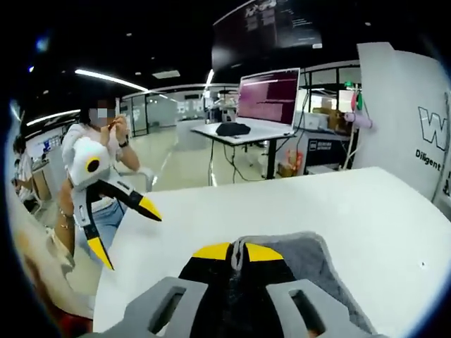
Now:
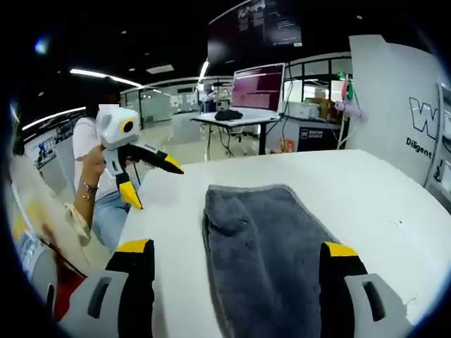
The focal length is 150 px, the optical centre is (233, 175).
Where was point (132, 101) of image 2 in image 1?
[138, 105]
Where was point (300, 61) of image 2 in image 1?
[308, 70]
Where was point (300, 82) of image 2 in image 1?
[307, 91]
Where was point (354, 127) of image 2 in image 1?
[363, 139]
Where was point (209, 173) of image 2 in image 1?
[205, 206]
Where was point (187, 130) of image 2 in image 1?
[192, 137]
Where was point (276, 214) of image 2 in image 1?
hidden
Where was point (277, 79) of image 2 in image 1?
[291, 86]
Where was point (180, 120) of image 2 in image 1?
[185, 127]
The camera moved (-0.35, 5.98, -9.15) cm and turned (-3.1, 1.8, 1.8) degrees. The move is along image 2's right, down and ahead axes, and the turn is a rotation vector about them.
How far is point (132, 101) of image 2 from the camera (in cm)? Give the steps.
Same point in image 1: (138, 105)
Lens distortion: too large to triangulate
Depth ~ 475.2 cm
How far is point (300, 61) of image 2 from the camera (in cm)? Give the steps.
Same point in image 1: (308, 70)
Lens distortion: too large to triangulate
Depth ~ 316.8 cm
